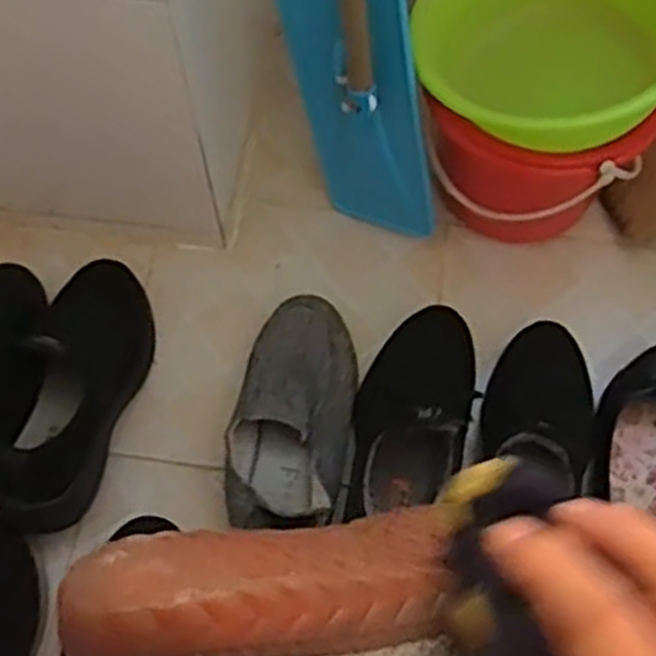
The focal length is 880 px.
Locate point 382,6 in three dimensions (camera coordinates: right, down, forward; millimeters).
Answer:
(42, -248, 684)

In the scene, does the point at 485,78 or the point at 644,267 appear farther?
the point at 644,267

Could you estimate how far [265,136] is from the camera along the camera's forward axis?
0.966m

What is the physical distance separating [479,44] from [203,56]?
0.760 feet

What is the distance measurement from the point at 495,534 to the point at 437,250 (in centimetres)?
65.0

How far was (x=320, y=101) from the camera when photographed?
31.42 inches

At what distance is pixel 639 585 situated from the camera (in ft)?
0.877

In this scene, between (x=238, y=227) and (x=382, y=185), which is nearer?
(x=382, y=185)

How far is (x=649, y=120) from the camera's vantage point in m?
0.746

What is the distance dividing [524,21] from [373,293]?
294mm

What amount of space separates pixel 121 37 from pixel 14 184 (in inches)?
7.30

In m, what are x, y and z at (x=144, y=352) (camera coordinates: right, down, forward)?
(-0.176, 0.024, 0.847)

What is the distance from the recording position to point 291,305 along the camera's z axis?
33.58 inches

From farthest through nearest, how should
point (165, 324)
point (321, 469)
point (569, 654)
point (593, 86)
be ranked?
1. point (165, 324)
2. point (321, 469)
3. point (593, 86)
4. point (569, 654)

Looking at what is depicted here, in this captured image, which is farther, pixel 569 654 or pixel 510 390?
pixel 510 390

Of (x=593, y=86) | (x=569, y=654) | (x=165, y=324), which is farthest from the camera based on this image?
(x=165, y=324)

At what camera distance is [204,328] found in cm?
87.0

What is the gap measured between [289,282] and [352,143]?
0.164 m

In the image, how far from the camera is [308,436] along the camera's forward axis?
0.794 m

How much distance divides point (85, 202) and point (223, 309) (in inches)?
6.82

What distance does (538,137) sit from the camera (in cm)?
72.8

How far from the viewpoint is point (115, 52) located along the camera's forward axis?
78.0 centimetres

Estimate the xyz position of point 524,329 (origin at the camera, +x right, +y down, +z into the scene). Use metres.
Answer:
(0.187, 0.001, 0.830)
